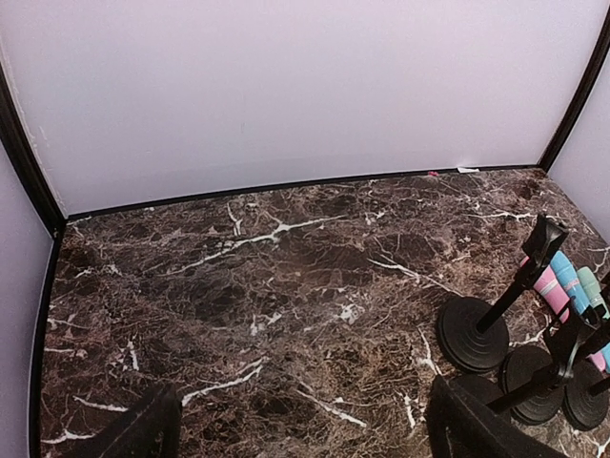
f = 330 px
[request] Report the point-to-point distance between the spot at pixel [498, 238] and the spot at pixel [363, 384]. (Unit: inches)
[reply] 14.7 inches
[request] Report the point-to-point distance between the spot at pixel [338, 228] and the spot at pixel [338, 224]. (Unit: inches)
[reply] 0.3 inches
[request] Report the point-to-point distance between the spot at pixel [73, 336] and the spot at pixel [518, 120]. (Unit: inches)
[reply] 36.7 inches
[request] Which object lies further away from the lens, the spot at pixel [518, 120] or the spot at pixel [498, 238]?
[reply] the spot at pixel [518, 120]
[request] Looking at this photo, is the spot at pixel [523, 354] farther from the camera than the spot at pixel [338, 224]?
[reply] no
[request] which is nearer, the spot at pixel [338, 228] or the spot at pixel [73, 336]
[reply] the spot at pixel [73, 336]
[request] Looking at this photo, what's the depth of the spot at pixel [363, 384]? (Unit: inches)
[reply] 13.1 inches
